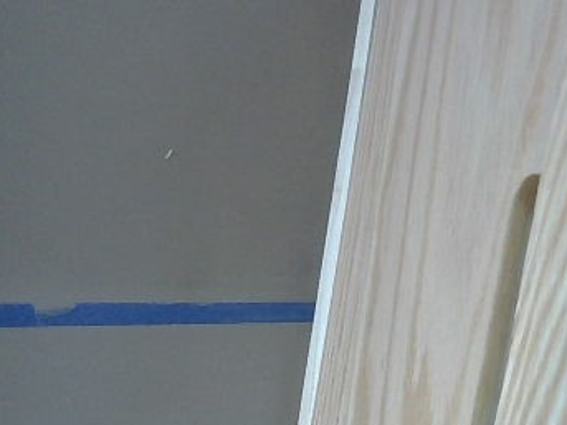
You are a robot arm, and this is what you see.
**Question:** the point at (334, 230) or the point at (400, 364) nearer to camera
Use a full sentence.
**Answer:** The point at (334, 230) and the point at (400, 364) differ in depth, and the closer of them is the point at (400, 364).

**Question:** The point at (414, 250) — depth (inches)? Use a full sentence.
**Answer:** The depth at the point at (414, 250) is 11.2 in.

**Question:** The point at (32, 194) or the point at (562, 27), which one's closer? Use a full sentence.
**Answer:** Between the point at (562, 27) and the point at (32, 194), the one closer to the camera is the point at (562, 27).

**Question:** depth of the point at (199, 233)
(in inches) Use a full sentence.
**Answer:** Judging by eye, the point at (199, 233) is 13.7 in from the camera.

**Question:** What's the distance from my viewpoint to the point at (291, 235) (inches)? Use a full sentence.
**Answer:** From the viewpoint of this photo, the point at (291, 235) is 14.2 in away.

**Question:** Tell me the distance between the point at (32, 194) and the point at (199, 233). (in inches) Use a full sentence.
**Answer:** A straight line from the point at (32, 194) to the point at (199, 233) would be 2.7 in long.

